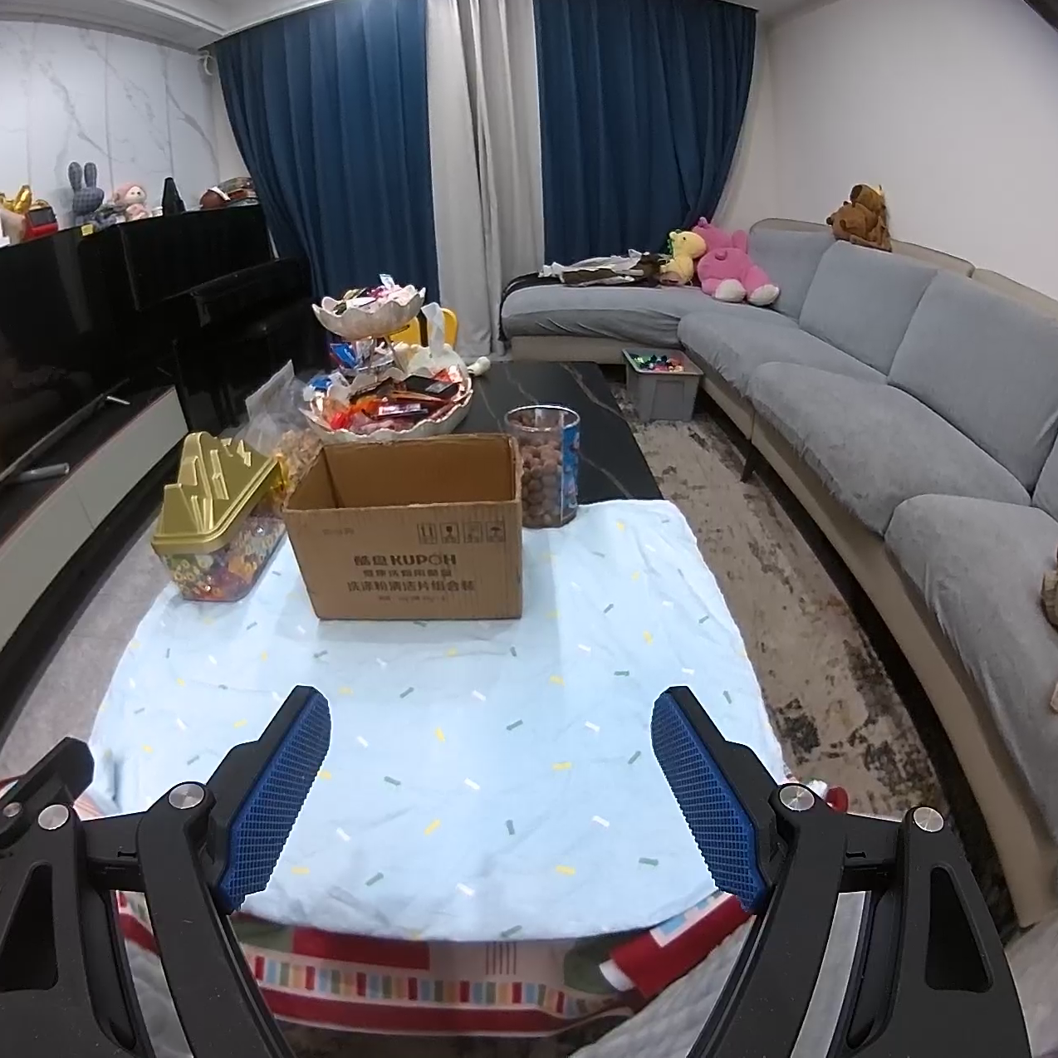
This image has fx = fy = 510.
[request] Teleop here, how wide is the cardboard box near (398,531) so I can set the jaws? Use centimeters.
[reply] 22.8 cm.
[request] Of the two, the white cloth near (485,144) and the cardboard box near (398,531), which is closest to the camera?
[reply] The cardboard box.
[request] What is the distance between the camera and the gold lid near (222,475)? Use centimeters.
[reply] 57.9 cm.
